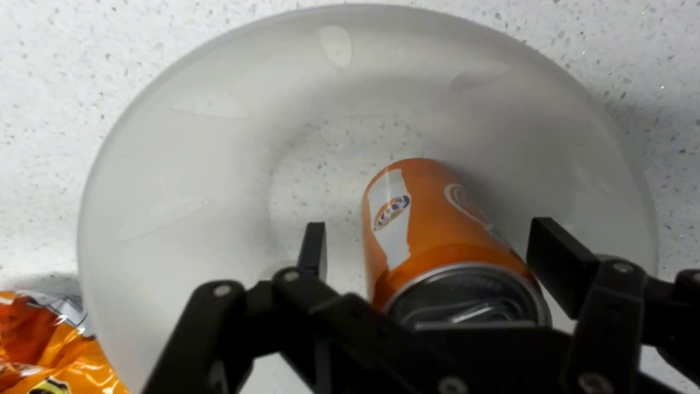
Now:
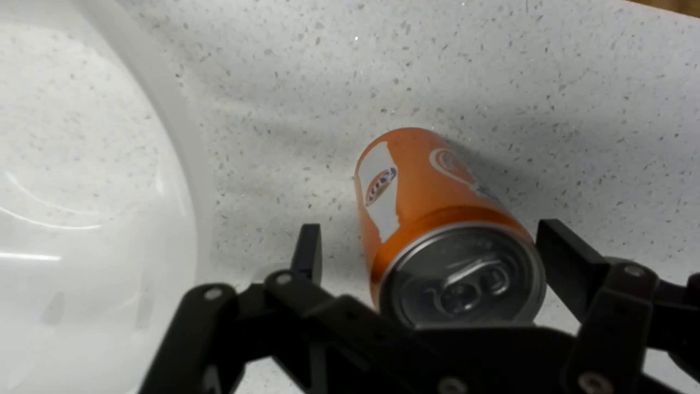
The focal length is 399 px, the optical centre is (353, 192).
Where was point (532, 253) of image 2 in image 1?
moved
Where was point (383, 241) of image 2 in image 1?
moved
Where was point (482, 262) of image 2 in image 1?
moved
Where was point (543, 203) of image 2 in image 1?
out of view
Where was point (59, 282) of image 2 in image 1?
hidden
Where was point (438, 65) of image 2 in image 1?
out of view
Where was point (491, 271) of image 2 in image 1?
moved
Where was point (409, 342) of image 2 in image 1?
on the gripper
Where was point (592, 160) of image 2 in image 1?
out of view
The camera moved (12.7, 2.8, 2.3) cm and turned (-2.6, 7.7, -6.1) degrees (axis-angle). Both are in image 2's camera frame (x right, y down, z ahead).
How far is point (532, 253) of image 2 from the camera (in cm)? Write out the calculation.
Match in image 1: it moved, so can't triangulate
Estimated depth ~ 13.0 cm
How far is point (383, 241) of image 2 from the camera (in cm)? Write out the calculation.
Match in image 1: it moved, so can't triangulate
Estimated depth ~ 13.7 cm
